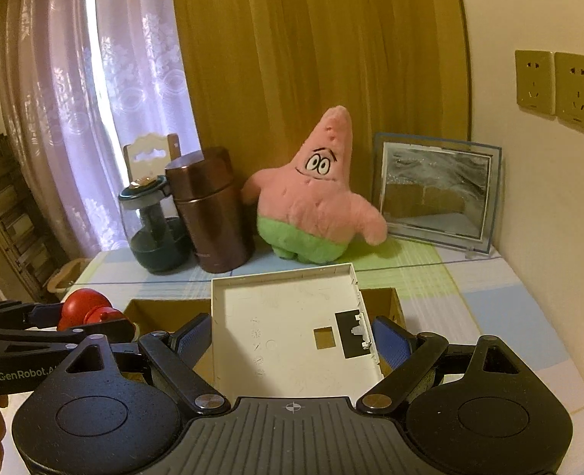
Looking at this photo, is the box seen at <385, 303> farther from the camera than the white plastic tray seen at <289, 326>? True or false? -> true
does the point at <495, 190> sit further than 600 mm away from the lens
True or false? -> false
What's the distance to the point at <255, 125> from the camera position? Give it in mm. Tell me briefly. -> Close to 458 mm.
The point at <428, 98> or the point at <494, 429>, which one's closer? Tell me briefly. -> It's the point at <494, 429>.
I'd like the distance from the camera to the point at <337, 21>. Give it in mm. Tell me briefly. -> The depth is 360 mm.
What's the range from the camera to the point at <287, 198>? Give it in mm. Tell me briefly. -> It's about 401 mm away.
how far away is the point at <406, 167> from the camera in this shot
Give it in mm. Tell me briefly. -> About 435 mm from the camera.
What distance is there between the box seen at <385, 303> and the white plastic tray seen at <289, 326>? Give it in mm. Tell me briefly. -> The distance is about 193 mm.
